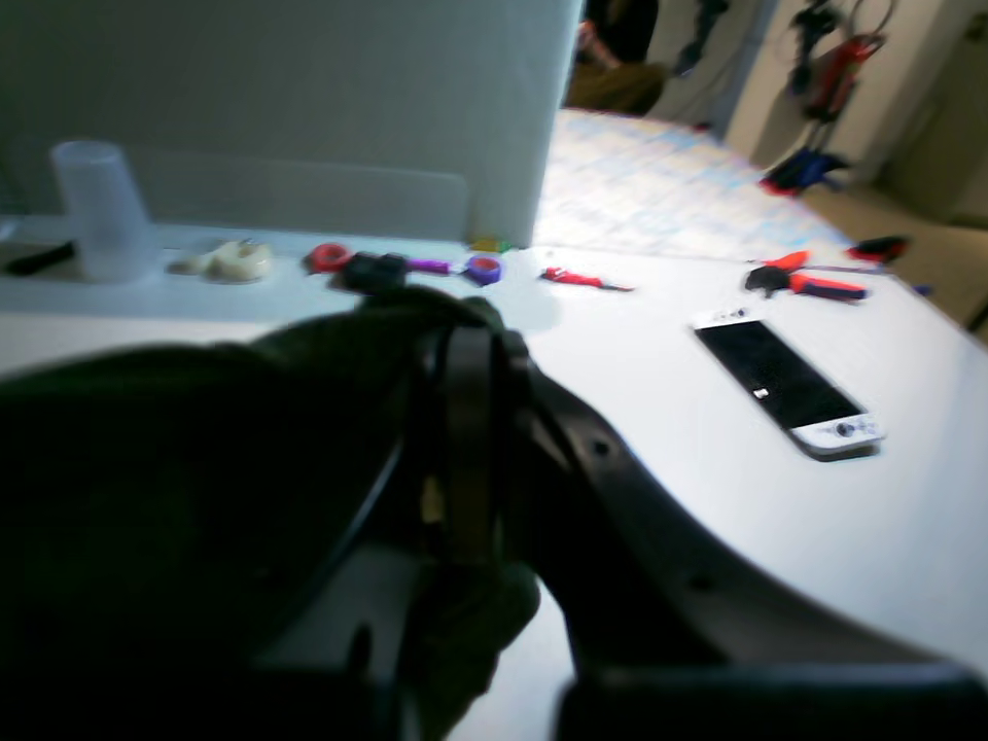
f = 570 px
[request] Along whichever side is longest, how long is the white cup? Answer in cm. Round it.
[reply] 15 cm.
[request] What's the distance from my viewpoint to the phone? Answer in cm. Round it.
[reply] 63 cm.
